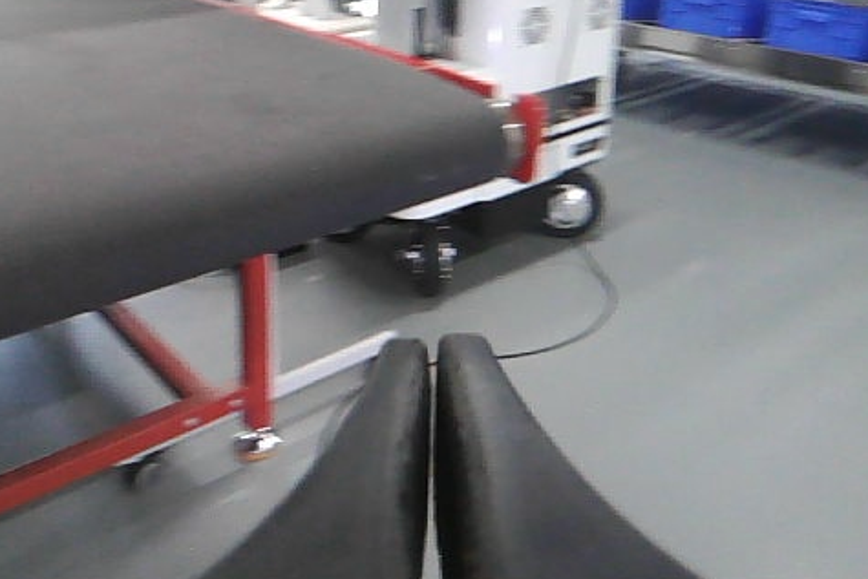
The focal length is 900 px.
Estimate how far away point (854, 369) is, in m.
1.850
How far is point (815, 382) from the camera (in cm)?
180.4
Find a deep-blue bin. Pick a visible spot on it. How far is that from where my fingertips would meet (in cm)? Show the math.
Where the fingertips would meet: at (436, 397), depth ≈ 12.0 cm
Deep-blue bin: at (711, 10), depth ≈ 320.3 cm
Ahead = object depth − fingertip depth = 320.3 − 12.0 = 308.3 cm
Right of the fingertips ≈ 98.3 cm
Down from the fingertips ≈ -60.6 cm
Total distance = √(ahead² + right² + down²) = √(308.3² + 98.3² + (-60.6)²) = 329.2 cm
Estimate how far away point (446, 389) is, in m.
0.100
